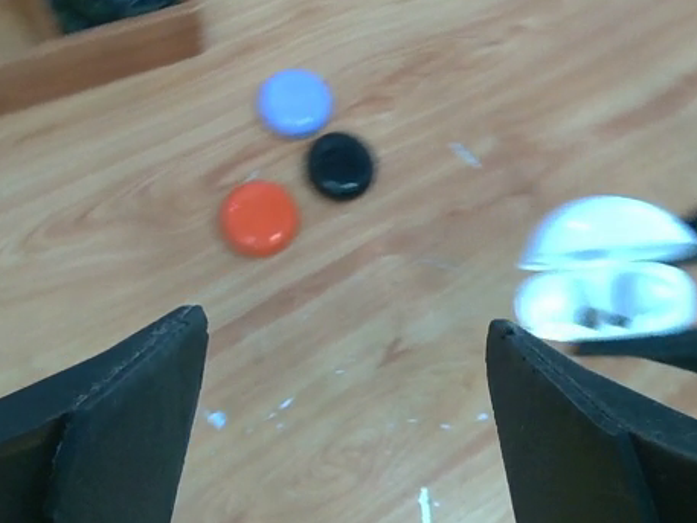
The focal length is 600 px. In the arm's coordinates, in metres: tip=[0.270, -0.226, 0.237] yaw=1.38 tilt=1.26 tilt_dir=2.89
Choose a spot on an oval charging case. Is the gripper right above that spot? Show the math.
Oval charging case: pixel (601, 285)
Spot straight below the gripper: (277, 420)
Error right in the picture ≈ 0.076 m
Error up in the picture ≈ 0.019 m
Picture right, in the arm's axes = (cos(yaw), sin(yaw)) = (cos(1.38), sin(1.38)) = (0.190, 0.982)
Picture up, in the arm's axes = (-sin(yaw), cos(yaw)) = (-0.982, 0.190)
Move = error right × picture right + error up × picture up = 0.076 × (0.190, 0.982) + 0.019 × (-0.982, 0.190) = (-0.004, 0.078) m
New position = tip + move = (0.270, -0.226) + (-0.004, 0.078) = (0.266, -0.148) m
Distance to move = √((-0.004)² + 0.078²) = 0.078 m
Lined up (within 0.02 m)? 0.078 ≥ 0.02, so no
